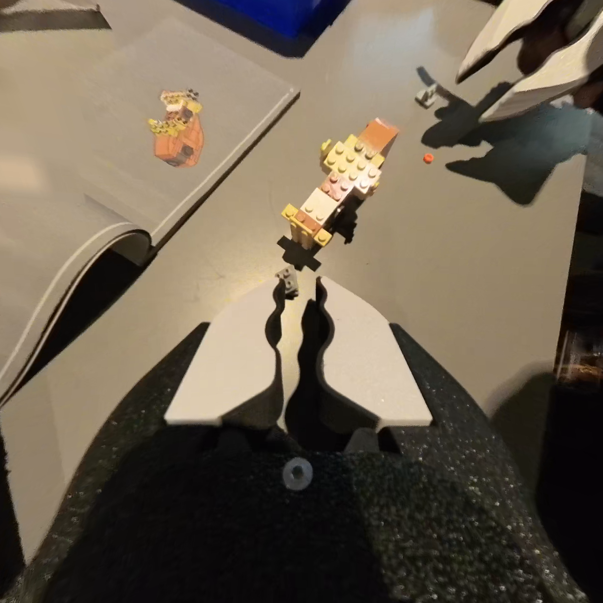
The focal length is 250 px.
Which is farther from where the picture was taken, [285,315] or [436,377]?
[285,315]

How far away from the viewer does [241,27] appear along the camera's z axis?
0.232 meters

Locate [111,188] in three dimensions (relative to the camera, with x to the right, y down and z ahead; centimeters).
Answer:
(-11.8, -7.0, 15.7)

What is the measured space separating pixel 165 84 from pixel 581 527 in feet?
1.261

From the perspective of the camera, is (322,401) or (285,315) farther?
(285,315)

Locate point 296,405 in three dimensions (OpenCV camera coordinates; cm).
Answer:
(-0.3, 5.8, 14.1)

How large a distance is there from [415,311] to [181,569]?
16.8 cm

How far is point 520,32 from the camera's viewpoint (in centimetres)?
17.0

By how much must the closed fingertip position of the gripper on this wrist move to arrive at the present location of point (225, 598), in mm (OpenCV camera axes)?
(-10, 53, -107)

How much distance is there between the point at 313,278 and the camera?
16.7 centimetres

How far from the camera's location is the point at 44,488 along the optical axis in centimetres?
11.2

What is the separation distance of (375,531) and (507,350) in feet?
0.609

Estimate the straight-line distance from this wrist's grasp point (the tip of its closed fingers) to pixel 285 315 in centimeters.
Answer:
2.5

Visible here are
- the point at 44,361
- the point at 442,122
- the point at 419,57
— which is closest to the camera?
the point at 44,361

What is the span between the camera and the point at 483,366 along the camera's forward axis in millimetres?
168

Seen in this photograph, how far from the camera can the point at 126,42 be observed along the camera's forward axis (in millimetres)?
202

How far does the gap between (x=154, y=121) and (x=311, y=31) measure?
19.0cm

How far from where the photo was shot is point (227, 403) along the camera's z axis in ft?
0.217

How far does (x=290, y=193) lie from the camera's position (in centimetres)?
18.5

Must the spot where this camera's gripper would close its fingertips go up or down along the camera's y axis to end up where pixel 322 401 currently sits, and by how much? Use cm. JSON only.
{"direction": "down", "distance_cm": 3.9}

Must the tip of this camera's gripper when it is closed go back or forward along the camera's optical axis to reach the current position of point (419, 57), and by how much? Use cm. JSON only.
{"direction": "forward", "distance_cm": 12.2}

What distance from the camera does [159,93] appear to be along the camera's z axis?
0.188 meters

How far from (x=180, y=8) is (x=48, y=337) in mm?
297

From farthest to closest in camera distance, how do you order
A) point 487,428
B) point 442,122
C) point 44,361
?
point 442,122, point 44,361, point 487,428

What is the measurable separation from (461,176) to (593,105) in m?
0.099

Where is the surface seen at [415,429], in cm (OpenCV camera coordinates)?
(2.7, 3.1, 6.1)

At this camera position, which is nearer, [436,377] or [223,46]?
[436,377]
